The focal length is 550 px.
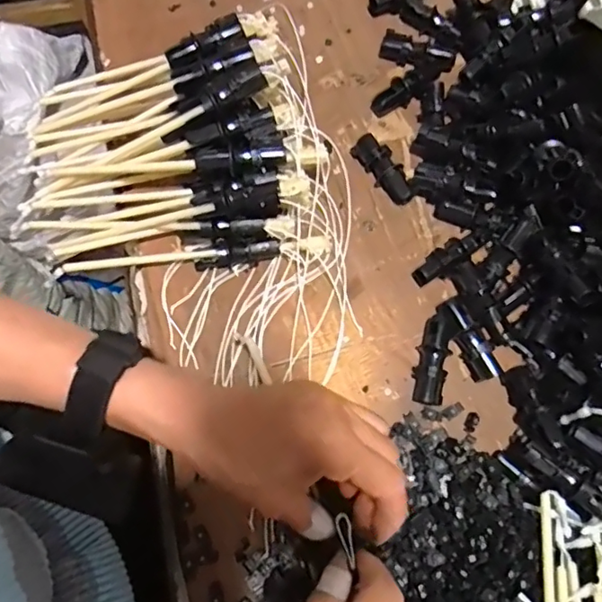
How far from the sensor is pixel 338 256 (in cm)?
44.2

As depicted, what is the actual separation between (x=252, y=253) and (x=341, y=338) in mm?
95

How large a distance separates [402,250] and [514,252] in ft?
0.283

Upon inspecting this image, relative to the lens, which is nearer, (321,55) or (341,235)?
(341,235)

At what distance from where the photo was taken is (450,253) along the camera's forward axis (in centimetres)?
43.2

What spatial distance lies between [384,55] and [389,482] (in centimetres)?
38.5

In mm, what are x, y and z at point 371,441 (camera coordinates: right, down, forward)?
(37, 75, 290)

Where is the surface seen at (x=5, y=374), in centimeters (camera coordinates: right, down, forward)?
(-15.1, 3.8, 28.0)

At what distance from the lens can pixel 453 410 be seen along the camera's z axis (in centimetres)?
41.1

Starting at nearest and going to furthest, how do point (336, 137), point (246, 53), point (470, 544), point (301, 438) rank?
1. point (301, 438)
2. point (470, 544)
3. point (246, 53)
4. point (336, 137)

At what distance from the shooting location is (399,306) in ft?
1.423

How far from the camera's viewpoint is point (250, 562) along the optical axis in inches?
14.44

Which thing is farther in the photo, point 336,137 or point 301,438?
point 336,137

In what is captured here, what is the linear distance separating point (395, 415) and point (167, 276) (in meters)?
0.205

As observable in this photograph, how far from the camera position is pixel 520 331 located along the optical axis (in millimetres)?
409

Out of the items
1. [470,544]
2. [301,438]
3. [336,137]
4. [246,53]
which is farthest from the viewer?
[336,137]

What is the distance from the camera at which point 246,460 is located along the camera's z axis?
27.3 cm

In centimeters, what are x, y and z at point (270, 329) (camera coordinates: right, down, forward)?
(-2.4, 2.2, 42.1)

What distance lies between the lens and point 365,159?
17.98 inches

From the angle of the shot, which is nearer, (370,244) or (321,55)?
(370,244)

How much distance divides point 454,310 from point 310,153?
0.159 meters

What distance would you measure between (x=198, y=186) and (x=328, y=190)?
4.33 inches

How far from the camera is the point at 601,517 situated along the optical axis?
1.202ft
